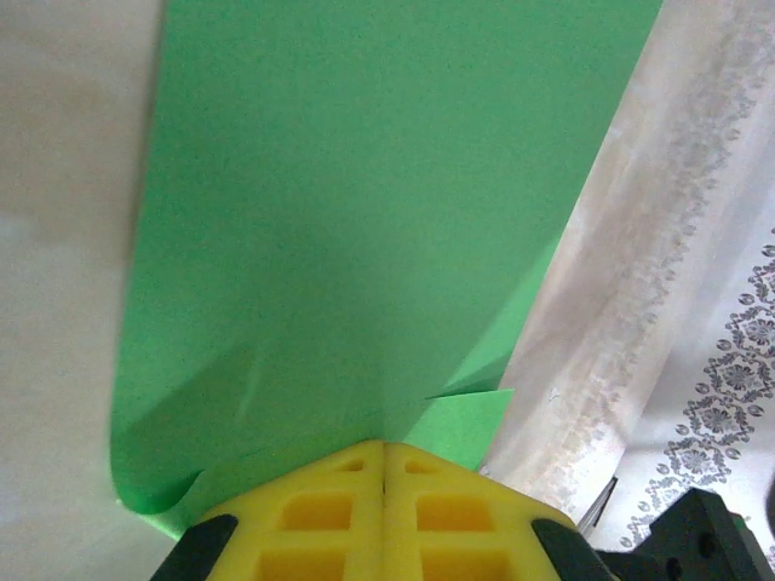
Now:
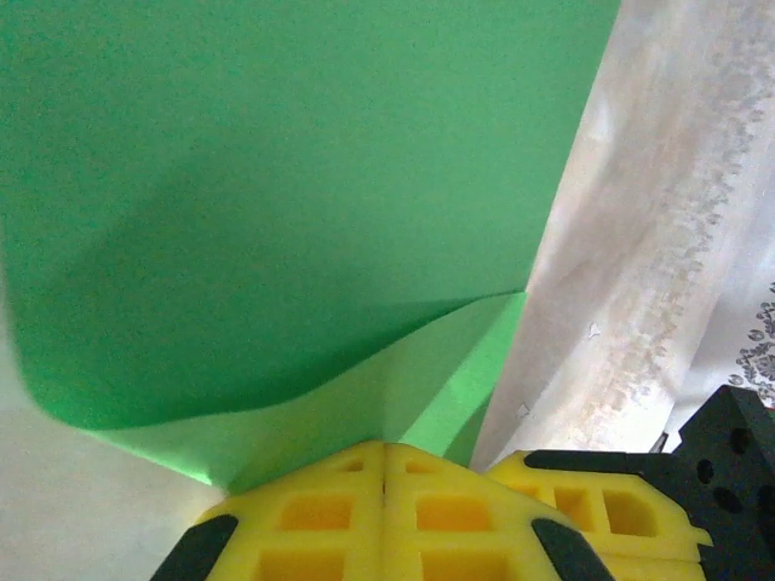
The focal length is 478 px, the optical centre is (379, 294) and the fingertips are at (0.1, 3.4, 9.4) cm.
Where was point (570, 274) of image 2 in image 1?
[539, 343]
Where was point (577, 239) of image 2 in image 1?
[547, 312]
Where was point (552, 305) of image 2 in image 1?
[520, 371]
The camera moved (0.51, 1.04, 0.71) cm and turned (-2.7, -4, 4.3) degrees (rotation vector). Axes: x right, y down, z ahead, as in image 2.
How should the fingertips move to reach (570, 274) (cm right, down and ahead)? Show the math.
Match in image 1: (539, 343)
Lens distortion: small
Corrected for the turn = (539, 343) rotated by (2.7, 4, -4.3) degrees = (579, 308)
Parallax in y = 308 - 274 = 34 px
Pixels from centre = 308 - 294 = 14 px
Depth = (focal length · move down - pixels from centre · move ahead) / parallax = (478 · 1.04 - 14 · 0.71) / 34 = (497.12 - 9.94) / 34 = 487.18 / 34 = 14.3 cm
Right of the camera = (x - centre x) · depth / focal length = (570 - 379) · 14.3 / 478 = 5.7 cm
Down from the camera = (y - centre y) · depth / focal length = (274 - 294) · 14.3 / 478 = -0.6 cm
From the fingertips = (right, down, depth) - fingertips = (5.7, -0.6, 14.3) - (0.1, 3.4, 9.4) = (5.6, -4.0, 4.9) cm
Between the fingers? no
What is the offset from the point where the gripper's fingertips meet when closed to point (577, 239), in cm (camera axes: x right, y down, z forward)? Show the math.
Match in image 1: (547, 312)
Lens distortion: small
Corrected for the turn = (547, 312) rotated by (2.7, 4, -4.3) degrees = (586, 275)
Parallax in y = 275 - 239 = 36 px
Pixels from centre = 275 - 294 = -19 px
Depth = (focal length · move down - pixels from centre · move ahead) / parallax = (478 · 1.04 - (-19) · 0.71) / 36 = (497.12 - (-13.49)) / 36 = 510.61 / 36 = 14.2 cm
Right of the camera = (x - centre x) · depth / focal length = (577 - 379) · 14.2 / 478 = 5.9 cm
Down from the camera = (y - centre y) · depth / focal length = (239 - 294) · 14.2 / 478 = -1.6 cm
From the fingertips = (right, down, depth) - fingertips = (5.9, -1.6, 14.2) - (0.1, 3.4, 9.4) = (5.8, -5.0, 4.8) cm
Between the fingers? no
